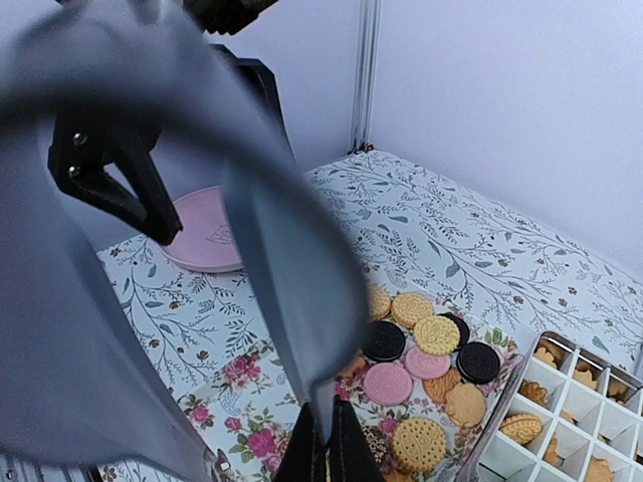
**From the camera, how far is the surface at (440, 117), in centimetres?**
63.7 cm

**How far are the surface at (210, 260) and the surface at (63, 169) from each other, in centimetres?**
29.7 cm

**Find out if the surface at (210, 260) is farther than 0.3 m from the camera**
Yep

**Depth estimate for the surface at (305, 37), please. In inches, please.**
22.7 in

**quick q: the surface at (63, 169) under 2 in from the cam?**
Nope

